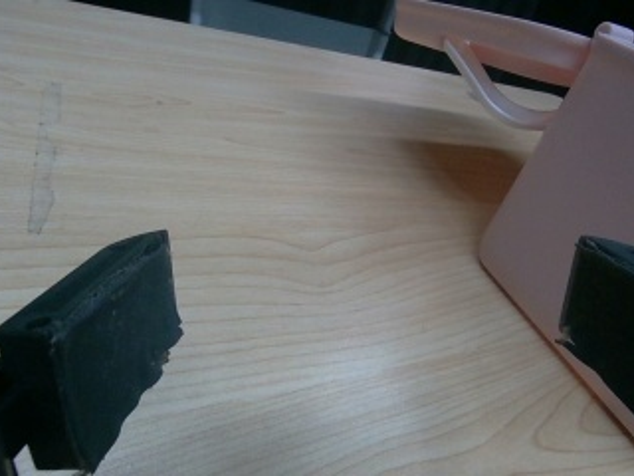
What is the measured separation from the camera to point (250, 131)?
0.320 m

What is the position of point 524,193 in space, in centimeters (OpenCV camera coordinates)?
(11.7, -2.5, 23.9)

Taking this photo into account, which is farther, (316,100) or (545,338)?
(316,100)

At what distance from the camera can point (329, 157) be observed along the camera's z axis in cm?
32.4

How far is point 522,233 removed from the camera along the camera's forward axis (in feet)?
0.786

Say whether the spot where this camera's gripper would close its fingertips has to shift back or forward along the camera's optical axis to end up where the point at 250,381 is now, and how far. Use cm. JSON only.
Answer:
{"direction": "forward", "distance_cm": 5.4}

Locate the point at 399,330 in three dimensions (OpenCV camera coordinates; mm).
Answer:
(40, 45, 210)

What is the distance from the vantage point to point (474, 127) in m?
0.466

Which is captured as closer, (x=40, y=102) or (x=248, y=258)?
(x=248, y=258)

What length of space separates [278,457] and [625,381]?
112 millimetres

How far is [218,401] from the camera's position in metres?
0.158

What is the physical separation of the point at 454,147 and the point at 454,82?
229mm

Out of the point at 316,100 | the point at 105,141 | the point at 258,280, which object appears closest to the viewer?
the point at 258,280

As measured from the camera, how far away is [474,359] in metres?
0.208

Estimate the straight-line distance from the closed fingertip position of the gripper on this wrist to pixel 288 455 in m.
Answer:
0.081

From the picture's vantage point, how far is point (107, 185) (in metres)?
0.233

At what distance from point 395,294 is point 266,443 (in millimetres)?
106

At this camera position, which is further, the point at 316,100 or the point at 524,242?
the point at 316,100

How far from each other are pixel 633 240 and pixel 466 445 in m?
0.120

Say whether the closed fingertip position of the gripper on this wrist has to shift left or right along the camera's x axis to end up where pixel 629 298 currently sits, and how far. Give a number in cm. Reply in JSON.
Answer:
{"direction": "right", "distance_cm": 4.4}

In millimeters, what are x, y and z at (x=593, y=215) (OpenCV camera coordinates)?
(136, -11, 206)

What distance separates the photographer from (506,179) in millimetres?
382

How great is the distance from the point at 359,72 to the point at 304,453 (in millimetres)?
449

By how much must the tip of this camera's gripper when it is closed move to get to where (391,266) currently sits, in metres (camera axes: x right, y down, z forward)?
(0.030, 0.009, 0.132)

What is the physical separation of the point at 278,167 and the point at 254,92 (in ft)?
0.395

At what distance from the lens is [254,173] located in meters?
0.279

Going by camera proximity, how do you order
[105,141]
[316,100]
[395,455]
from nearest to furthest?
[395,455] → [105,141] → [316,100]
